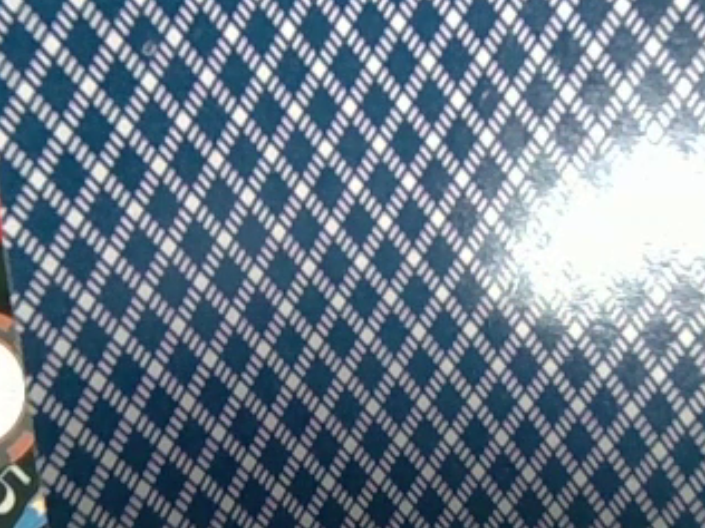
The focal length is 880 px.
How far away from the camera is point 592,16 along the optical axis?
0.060 metres

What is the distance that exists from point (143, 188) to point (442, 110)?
2.2cm

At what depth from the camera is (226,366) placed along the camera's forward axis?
65 millimetres

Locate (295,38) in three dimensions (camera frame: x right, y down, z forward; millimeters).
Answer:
(-4, -16, 62)

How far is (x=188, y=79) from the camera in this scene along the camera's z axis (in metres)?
0.063

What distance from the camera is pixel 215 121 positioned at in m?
0.063

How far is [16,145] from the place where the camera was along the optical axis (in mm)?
64

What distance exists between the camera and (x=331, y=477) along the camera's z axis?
0.218 ft

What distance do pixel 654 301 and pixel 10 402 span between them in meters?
0.192

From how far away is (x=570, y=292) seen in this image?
0.062 meters

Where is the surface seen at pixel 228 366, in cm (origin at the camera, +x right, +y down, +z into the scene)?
(-0.9, 0.7, 6.5)

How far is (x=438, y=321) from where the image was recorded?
64mm

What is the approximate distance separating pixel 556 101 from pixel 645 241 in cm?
1.2

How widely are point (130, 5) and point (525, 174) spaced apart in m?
0.031

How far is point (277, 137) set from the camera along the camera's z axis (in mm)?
63

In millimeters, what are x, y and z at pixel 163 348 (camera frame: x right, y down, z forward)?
(-14, 6, 65)
